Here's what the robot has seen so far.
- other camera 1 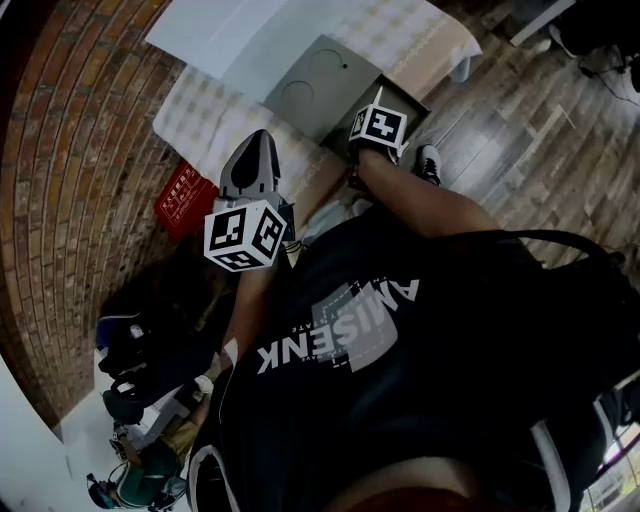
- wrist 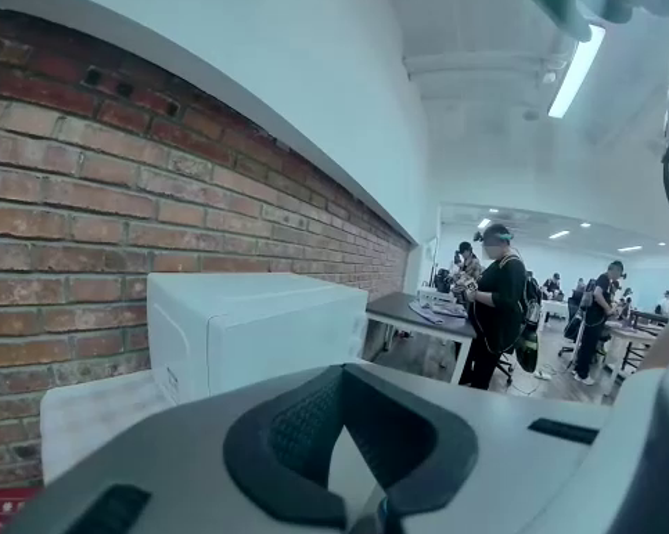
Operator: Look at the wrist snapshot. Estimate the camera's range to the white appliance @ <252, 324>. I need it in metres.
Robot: 0.24m
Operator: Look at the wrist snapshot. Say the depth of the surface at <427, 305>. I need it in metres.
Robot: 1.81m
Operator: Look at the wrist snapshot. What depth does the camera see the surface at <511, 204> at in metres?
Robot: 2.32m
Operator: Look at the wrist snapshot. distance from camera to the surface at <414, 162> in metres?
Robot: 1.87m
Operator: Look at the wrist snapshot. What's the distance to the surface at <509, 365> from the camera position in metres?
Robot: 2.05m
